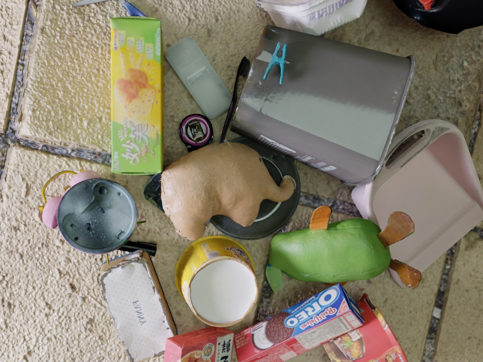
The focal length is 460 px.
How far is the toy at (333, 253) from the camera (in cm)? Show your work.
Edge pixels: (266, 276), (420, 272)
Physical span ≈ 24.8 cm
Span in the image = √((420 - 266)² + (276 - 272)²) = 154 px
Depth = focal length × physical span / span in the image = 460 × 24.8 / 154 = 74.1 cm
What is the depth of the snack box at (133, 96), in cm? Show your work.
Edge pixels: (136, 16), (137, 174)
Physical span ≈ 23.4 cm
Span in the image = √((137 - 136)² + (174 - 16)²) = 158 px
Depth = focal length × physical span / span in the image = 460 × 23.4 / 158 = 68.1 cm
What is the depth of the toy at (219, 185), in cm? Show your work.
Edge pixels: (164, 212), (293, 178)
Physical span ≈ 21.0 cm
Span in the image = √((293 - 164)² + (212 - 178)²) = 133 px
Depth = focal length × physical span / span in the image = 460 × 21.0 / 133 = 72.6 cm
